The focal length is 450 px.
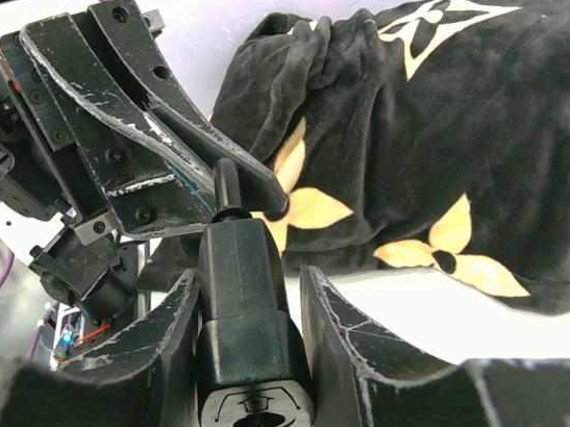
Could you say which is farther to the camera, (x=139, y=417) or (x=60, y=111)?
(x=60, y=111)

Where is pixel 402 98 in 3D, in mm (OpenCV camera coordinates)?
(113, -111, 445)

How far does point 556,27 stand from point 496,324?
287 millimetres

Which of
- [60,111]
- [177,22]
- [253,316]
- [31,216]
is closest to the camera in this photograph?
[253,316]

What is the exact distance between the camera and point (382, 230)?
49.9 centimetres

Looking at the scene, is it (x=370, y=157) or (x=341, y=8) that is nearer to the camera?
(x=370, y=157)

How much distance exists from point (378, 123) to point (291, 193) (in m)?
0.11

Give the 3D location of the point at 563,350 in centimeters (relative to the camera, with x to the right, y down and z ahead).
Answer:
(26.4, 13.1, 43.6)

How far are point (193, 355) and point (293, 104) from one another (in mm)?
378

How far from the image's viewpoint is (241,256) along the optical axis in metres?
0.12

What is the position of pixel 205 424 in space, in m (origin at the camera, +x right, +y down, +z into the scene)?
(-0.019, 0.049, 0.103)

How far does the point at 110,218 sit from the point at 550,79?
387 millimetres

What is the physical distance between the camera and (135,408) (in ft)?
0.19

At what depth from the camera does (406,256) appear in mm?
513

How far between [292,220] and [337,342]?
1.324ft

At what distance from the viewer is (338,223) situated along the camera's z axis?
0.48 metres

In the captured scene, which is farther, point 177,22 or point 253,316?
point 177,22

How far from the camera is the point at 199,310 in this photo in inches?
4.45

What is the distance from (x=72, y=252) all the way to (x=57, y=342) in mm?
162

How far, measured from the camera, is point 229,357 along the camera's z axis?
0.10m

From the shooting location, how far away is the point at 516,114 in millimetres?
409

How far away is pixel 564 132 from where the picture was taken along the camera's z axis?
0.39m

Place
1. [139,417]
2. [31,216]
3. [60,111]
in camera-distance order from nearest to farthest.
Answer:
[139,417]
[60,111]
[31,216]
